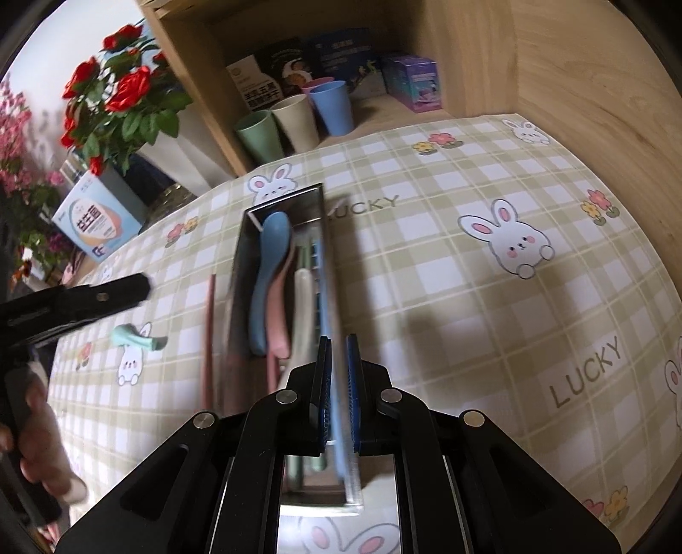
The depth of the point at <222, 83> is 363 millimetres.
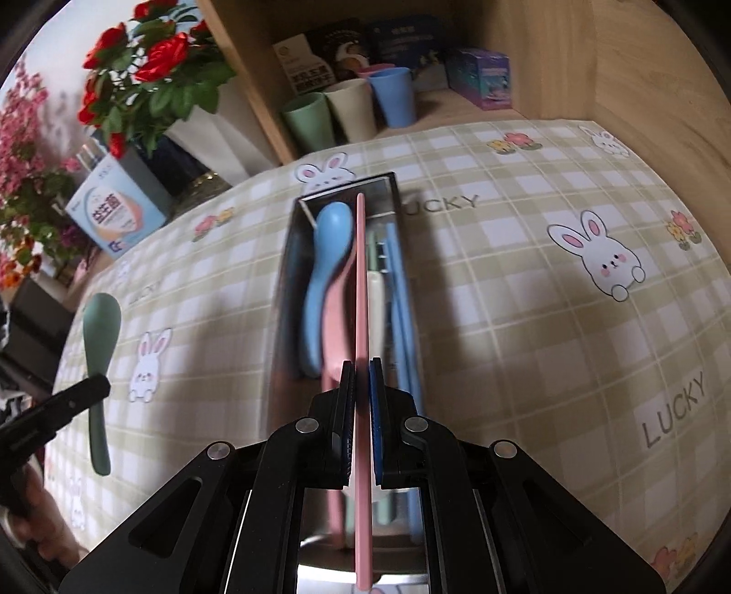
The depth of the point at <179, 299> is 294 millimetres.
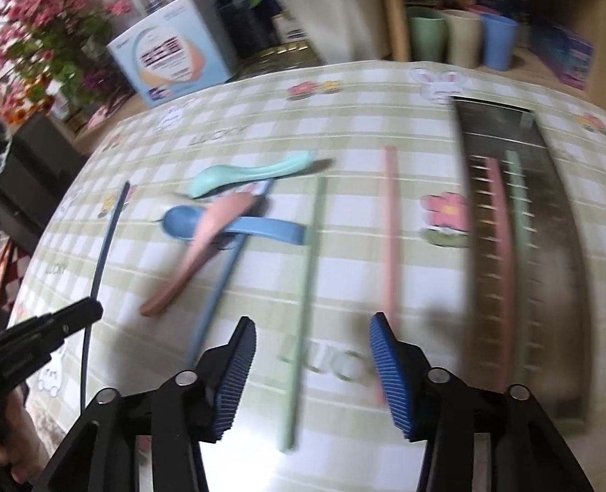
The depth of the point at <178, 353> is 204 millimetres.
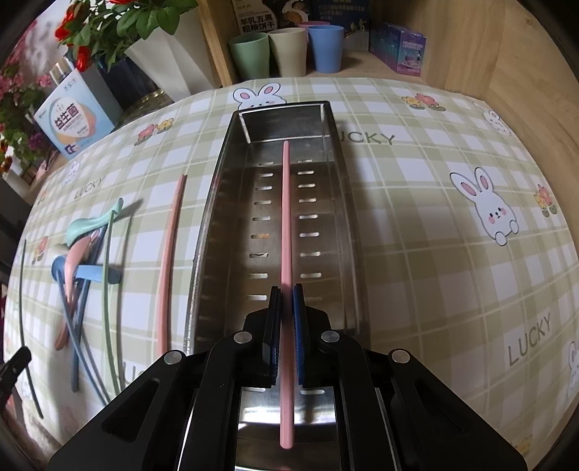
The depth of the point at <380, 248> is 155 millimetres.
